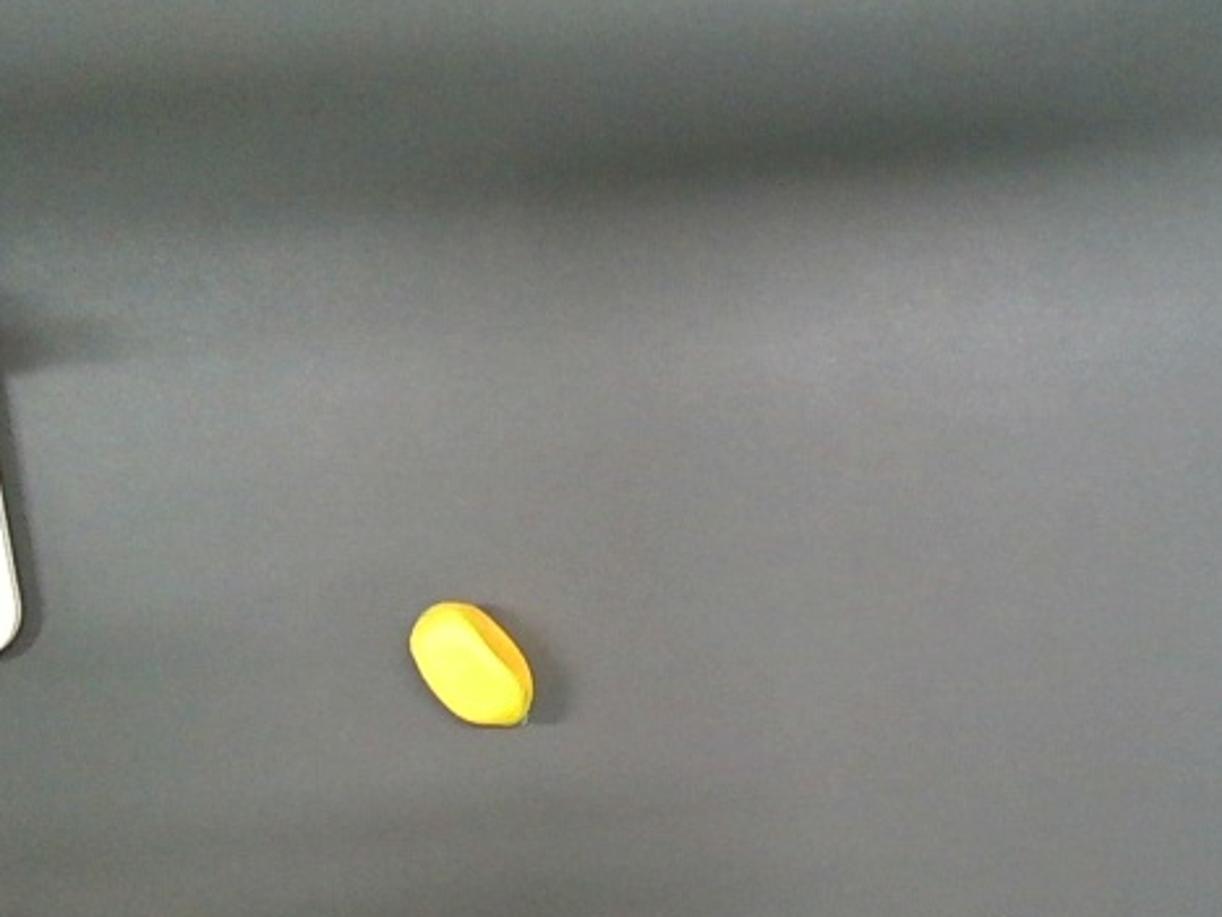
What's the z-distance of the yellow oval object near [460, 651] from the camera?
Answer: approx. 57.6 cm
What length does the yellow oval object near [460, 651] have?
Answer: approx. 8.2 cm
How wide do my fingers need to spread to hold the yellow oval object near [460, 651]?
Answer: approx. 5.2 cm
